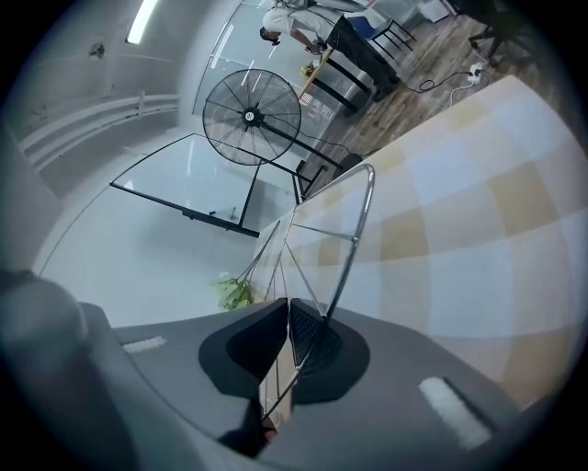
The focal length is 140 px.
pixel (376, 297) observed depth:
78 mm.
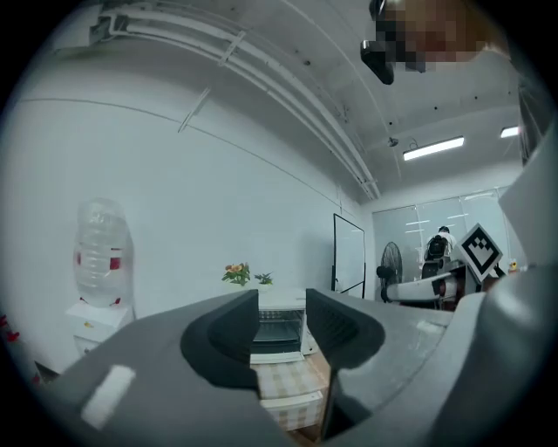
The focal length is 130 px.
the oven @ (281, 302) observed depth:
500 mm.
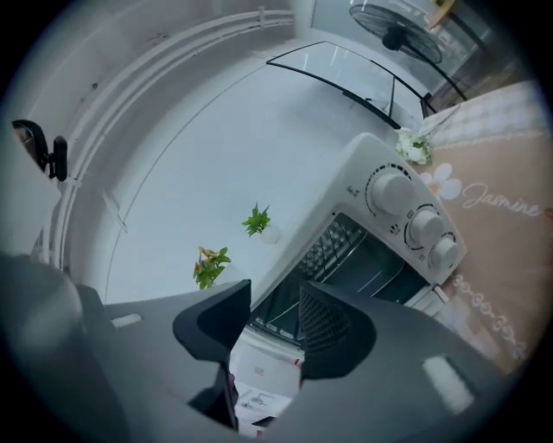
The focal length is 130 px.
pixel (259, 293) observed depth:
179 mm.
